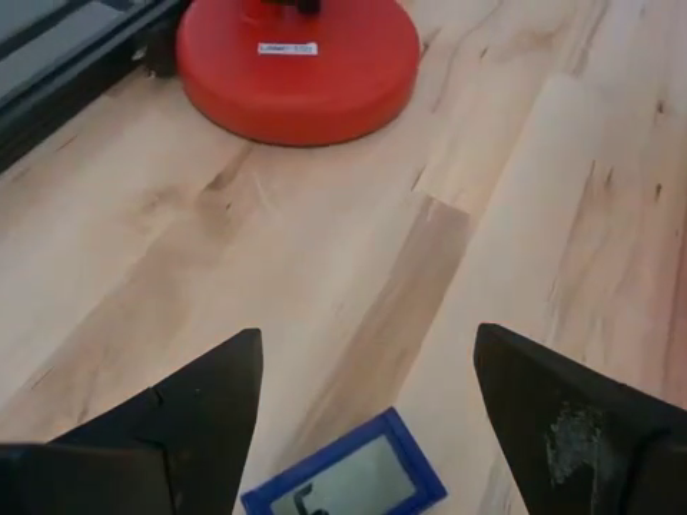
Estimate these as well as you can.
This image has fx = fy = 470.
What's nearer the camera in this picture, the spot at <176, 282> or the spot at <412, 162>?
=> spot at <176, 282>
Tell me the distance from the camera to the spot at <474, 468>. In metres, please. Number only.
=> 0.176
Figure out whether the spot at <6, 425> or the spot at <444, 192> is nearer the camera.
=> spot at <6, 425>
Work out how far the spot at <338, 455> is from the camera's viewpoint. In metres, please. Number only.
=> 0.163
